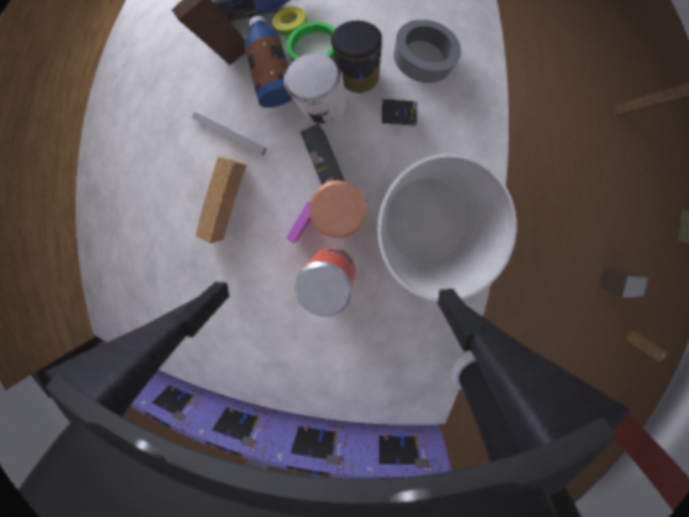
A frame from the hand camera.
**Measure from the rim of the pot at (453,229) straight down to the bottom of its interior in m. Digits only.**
0.124

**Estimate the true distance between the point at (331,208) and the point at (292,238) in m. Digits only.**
0.125

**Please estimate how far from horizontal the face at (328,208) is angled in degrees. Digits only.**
0

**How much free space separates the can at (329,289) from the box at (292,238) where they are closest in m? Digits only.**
0.037

